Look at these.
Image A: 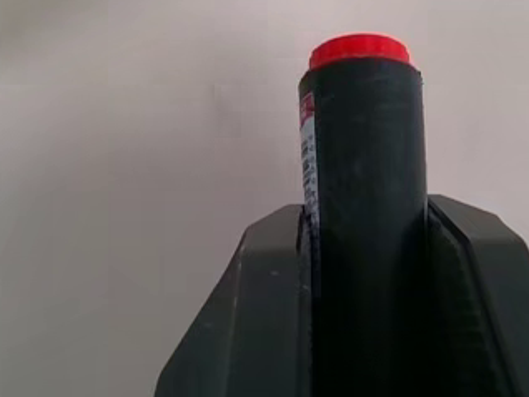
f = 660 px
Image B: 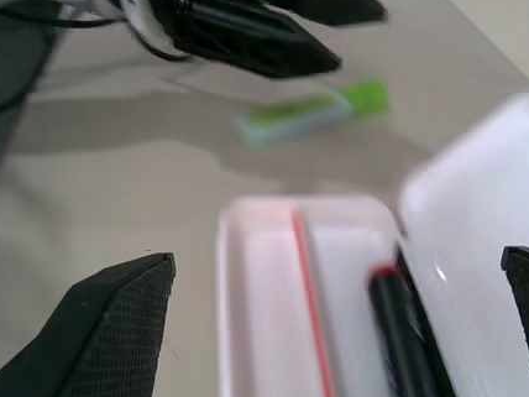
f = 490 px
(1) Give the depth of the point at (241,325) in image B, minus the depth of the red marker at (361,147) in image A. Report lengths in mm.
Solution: 137 millimeters
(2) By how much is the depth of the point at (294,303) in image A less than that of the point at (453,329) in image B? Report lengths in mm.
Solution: 131 millimeters
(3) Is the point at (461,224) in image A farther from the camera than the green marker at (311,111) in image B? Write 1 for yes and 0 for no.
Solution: 0
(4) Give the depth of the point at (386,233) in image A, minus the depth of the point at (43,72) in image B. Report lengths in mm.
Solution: -294 millimeters
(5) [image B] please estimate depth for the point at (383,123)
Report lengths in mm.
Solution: 342 millimeters
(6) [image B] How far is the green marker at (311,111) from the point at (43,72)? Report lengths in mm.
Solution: 200 millimeters
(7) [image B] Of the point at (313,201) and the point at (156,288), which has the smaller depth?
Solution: The point at (156,288)
